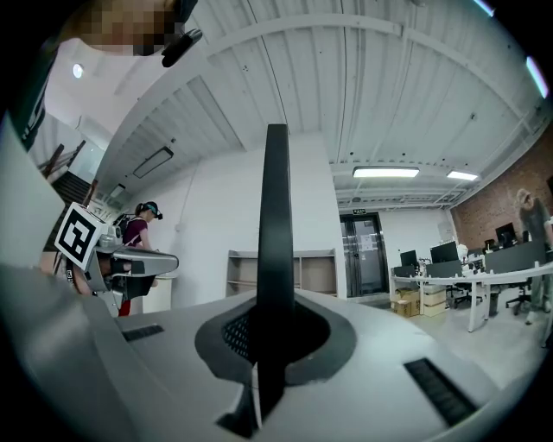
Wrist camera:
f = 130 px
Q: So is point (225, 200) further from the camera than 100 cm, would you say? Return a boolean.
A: True
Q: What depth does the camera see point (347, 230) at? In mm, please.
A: Estimated at 5247 mm.
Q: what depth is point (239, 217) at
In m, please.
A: I'd say 2.037 m.
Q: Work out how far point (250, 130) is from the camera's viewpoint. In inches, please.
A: Close to 93.9 in.
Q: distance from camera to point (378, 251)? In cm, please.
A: It's about 468.4 cm away.
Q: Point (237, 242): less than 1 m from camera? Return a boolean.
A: False
